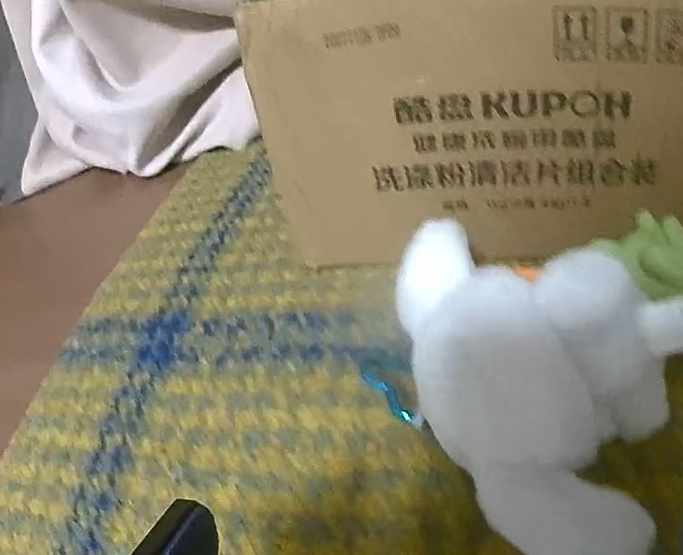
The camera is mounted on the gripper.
| nearest pick (the surface at <58, 33>, the surface at <484, 22>) | surface at <484, 22> |
| nearest pick (the surface at <622, 106>, the surface at <127, 159>) | surface at <622, 106> |
| nearest pick (the surface at <658, 363>, the surface at <351, 397>) | surface at <658, 363> |
| the surface at <286, 261> depth (inches) | 13.3 |
